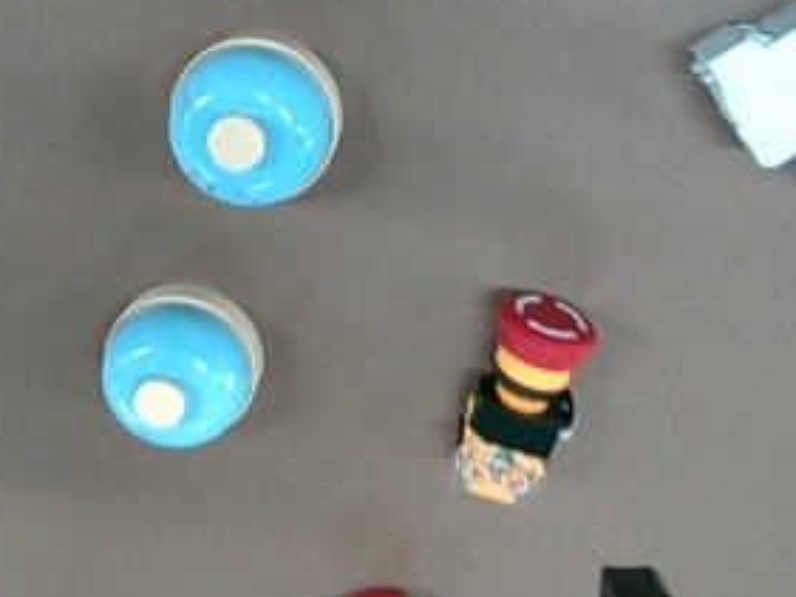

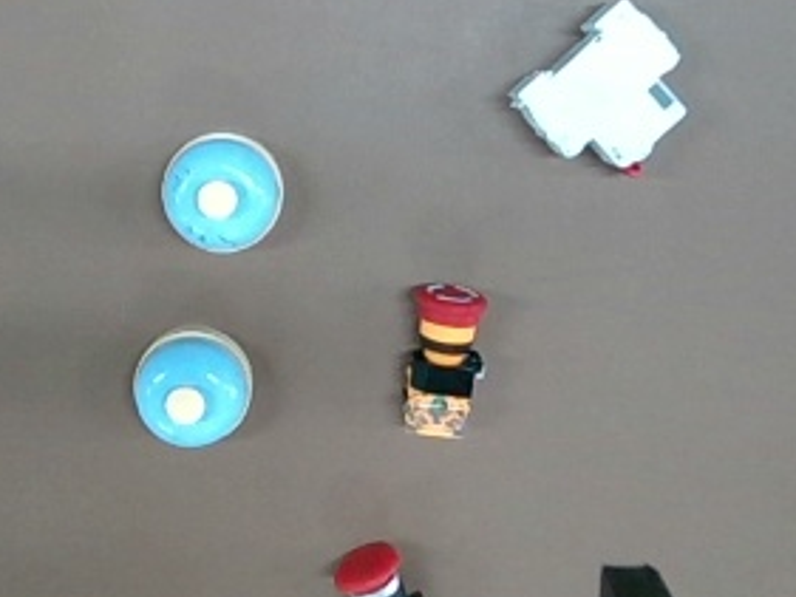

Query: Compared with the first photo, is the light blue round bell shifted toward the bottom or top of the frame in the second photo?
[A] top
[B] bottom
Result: [B]
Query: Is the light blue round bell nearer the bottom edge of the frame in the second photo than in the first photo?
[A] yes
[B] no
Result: [A]
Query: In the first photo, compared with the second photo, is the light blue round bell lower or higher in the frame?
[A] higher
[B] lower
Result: [A]
